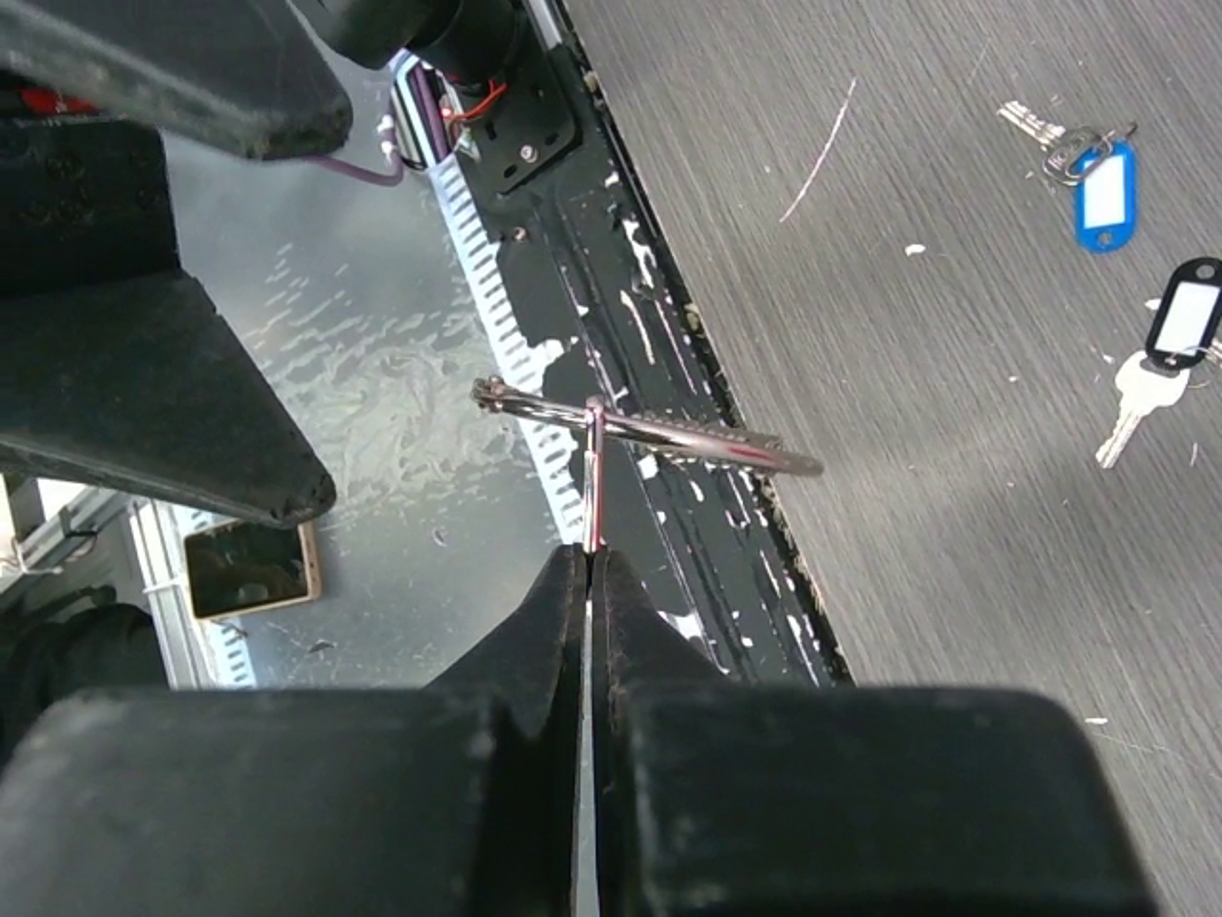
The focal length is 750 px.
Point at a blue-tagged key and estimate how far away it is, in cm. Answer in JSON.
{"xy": [1104, 199], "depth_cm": 32.9}
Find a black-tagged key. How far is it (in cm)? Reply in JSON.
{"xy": [1177, 342], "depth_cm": 31.5}
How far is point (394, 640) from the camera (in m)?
0.546
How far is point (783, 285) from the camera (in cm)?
40.5
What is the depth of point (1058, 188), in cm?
34.0
